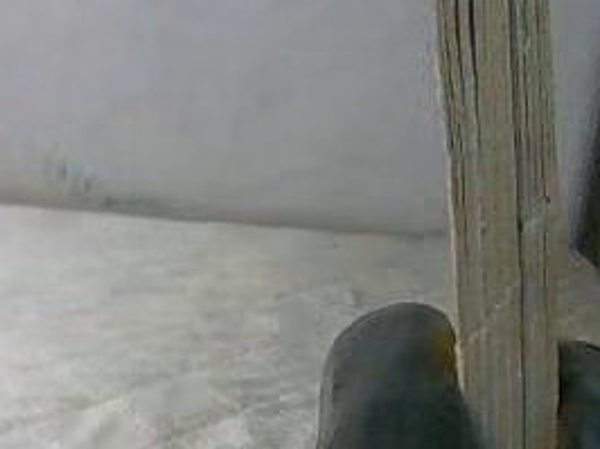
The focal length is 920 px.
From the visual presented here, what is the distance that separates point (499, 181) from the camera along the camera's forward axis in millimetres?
75

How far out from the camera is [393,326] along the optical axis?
8.8cm

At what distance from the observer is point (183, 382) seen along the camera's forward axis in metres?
0.98

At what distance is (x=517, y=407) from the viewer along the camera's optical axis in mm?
74

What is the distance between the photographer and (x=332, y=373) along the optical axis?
9.1 centimetres

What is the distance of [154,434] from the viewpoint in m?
0.88

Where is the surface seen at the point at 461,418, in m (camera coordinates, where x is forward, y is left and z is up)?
(0.074, -0.013, -0.016)

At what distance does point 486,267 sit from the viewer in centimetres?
7.6

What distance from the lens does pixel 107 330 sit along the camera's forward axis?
3.579 ft

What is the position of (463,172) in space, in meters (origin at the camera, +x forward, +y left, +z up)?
(0.077, -0.014, 0.004)

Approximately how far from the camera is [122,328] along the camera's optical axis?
1101 mm
